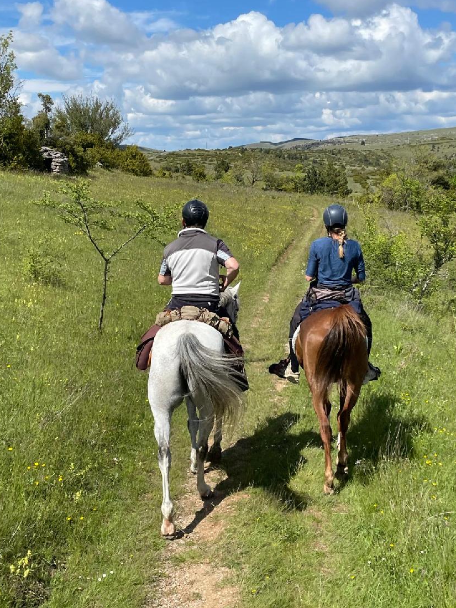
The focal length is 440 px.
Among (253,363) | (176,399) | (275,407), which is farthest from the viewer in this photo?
(253,363)

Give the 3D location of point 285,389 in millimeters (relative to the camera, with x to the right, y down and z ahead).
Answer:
(1071, 1587, 8303)

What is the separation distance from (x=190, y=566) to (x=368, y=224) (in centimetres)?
1469

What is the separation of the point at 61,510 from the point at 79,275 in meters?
8.33

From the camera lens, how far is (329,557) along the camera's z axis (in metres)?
4.21

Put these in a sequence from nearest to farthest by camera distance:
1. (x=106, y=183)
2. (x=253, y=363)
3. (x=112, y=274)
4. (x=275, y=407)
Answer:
(x=275, y=407)
(x=253, y=363)
(x=112, y=274)
(x=106, y=183)

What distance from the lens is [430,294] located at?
1484 cm

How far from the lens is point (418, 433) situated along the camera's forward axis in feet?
19.6

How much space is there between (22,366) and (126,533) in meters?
3.17

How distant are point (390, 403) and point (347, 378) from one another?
2067 millimetres

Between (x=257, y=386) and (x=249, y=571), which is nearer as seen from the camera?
(x=249, y=571)

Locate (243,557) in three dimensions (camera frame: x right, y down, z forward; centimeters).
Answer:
(14, 238, 422)

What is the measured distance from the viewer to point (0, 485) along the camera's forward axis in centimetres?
426

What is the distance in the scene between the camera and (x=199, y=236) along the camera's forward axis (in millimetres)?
5149

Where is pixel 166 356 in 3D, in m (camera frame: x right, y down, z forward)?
(-0.62, 0.52, 4.44)

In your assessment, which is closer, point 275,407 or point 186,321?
point 186,321

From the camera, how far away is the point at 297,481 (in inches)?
211

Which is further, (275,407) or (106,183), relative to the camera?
(106,183)

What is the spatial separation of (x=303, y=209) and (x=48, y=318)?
33092 millimetres

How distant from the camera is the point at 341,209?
606cm

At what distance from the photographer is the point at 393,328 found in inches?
426

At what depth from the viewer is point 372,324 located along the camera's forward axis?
36.3ft

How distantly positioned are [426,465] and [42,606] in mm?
4170
